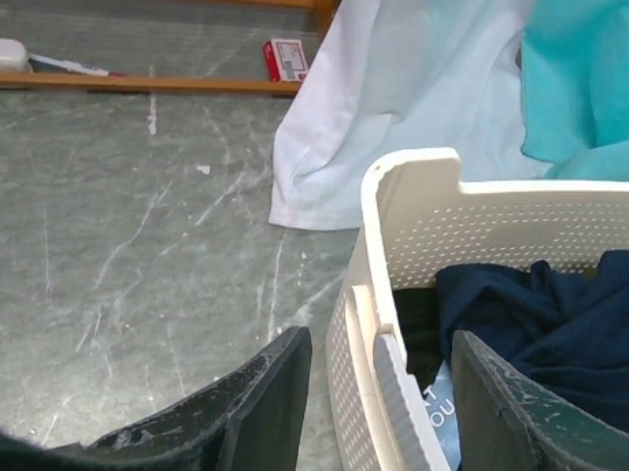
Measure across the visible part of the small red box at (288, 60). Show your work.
Real size ≈ 4.4 cm
Edges: (266, 60), (304, 60)
Size in pixels = 304 − 266 = 38 px
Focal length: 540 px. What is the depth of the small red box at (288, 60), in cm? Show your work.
Distance = focal length × real size / size in pixels = 540 × 4.4 / 38 = 62.5 cm
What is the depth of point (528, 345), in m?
0.410
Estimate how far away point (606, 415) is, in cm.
37.5
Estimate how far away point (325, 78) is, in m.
0.507
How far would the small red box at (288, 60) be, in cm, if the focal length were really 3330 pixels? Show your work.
Distance = focal length × real size / size in pixels = 3330 × 4.4 / 38 = 385.6 cm
